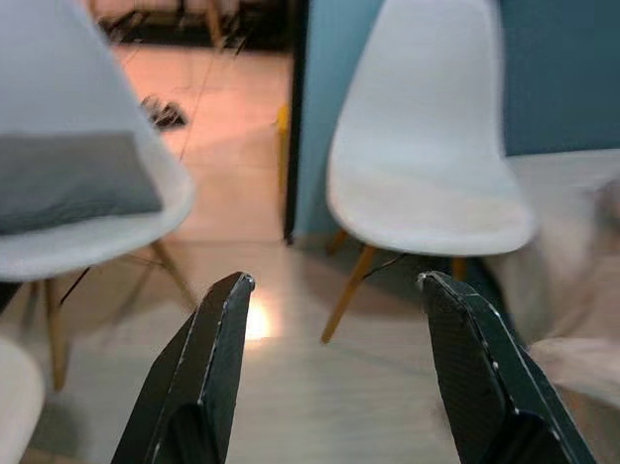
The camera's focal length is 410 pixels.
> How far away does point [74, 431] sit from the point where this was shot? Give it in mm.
The camera is 842 mm from point [74, 431].
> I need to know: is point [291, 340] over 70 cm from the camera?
yes
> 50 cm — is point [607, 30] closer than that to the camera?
no
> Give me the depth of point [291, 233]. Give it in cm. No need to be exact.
131 cm from the camera.
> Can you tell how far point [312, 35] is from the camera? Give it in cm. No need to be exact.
Its depth is about 93 cm.
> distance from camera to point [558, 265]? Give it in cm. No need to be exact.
The camera is 79 cm from point [558, 265].
